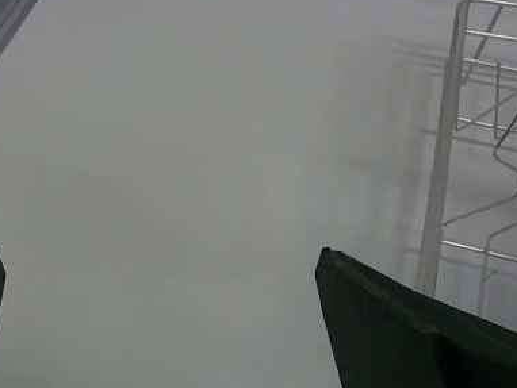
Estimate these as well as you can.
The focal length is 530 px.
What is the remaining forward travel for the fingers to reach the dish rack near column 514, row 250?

about 135 millimeters

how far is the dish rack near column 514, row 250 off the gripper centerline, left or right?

right: 253 millimeters

